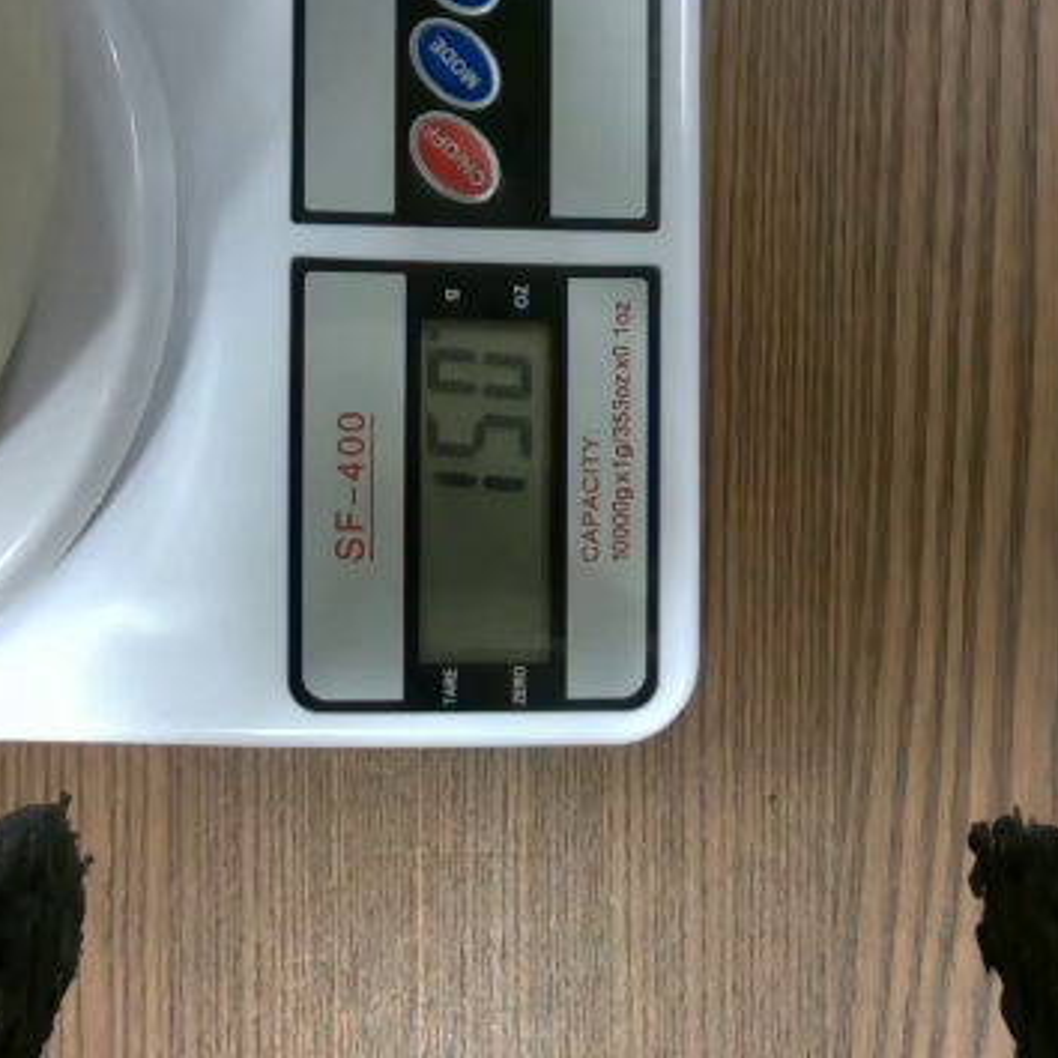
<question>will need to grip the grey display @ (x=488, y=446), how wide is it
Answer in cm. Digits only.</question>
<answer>1.9</answer>
